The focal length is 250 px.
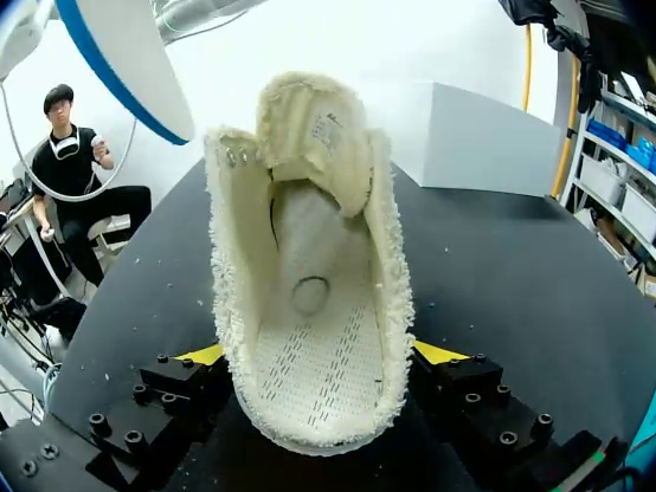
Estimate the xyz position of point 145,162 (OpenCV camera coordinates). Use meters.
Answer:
(-1.242, -0.588, 1.306)

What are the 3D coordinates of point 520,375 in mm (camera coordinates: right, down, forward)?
(116, 76, 101)

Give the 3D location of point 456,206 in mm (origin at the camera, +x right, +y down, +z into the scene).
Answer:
(153, -49, 269)

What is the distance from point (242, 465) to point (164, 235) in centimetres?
22.4

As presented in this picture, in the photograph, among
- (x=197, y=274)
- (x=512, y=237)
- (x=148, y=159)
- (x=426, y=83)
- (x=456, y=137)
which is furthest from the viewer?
(x=148, y=159)

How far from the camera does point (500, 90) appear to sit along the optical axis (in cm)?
112.9

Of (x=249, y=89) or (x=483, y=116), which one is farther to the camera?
(x=249, y=89)

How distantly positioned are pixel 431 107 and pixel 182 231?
1.022 ft

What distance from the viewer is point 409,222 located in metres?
0.235

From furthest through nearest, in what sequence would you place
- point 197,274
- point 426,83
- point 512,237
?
point 426,83 → point 512,237 → point 197,274

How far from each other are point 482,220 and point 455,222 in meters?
0.044

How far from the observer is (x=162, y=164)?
1.350 m

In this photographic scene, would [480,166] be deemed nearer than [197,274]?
No

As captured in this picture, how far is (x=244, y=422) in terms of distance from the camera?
0.090 m

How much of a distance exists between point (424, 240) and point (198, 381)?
7.90 inches

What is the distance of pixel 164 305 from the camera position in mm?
145

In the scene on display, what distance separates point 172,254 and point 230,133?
5.39 inches

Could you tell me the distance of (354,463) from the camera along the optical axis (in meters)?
0.077

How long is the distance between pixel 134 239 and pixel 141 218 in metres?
1.350

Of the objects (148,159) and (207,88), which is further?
(148,159)

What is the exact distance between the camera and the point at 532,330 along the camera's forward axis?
12.6 centimetres

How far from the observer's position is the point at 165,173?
1.389 metres

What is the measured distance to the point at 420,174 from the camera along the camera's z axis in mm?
308
